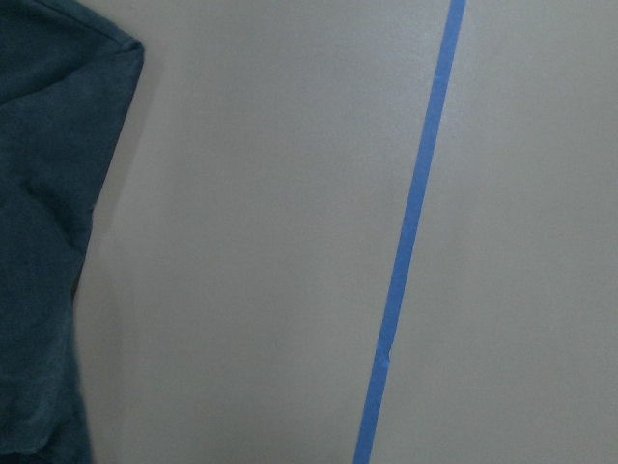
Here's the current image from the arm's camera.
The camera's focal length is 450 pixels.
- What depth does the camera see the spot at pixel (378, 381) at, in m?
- Approximately 0.282 meters
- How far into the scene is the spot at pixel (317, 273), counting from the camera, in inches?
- Approximately 11.4 inches
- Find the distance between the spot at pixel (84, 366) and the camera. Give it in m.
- Approximately 0.282 meters
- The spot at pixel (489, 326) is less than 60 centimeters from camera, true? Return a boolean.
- True
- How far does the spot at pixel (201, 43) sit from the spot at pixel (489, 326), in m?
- Approximately 0.268 meters
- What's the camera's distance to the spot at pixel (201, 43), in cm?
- Approximately 30.4 centimeters
